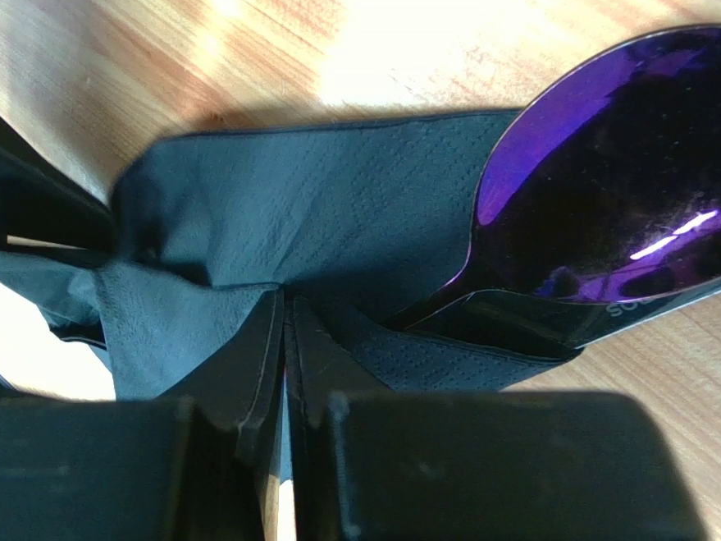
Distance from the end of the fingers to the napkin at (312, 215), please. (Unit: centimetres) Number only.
3
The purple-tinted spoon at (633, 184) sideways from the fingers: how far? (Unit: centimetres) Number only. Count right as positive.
+6
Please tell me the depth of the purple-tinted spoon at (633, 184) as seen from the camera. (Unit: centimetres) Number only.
8
